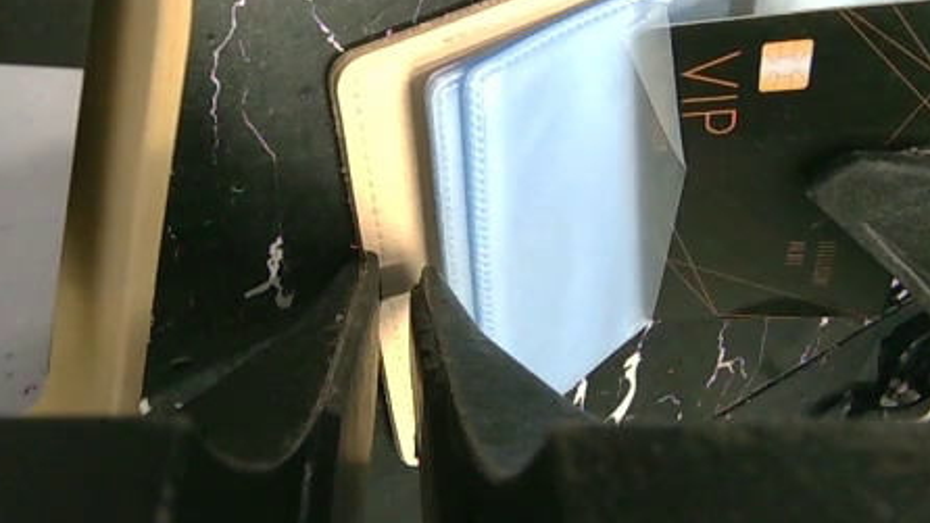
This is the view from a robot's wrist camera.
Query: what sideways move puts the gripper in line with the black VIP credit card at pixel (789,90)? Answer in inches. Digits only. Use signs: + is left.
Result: -2.9
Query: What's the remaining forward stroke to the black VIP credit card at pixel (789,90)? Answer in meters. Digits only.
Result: 0.030
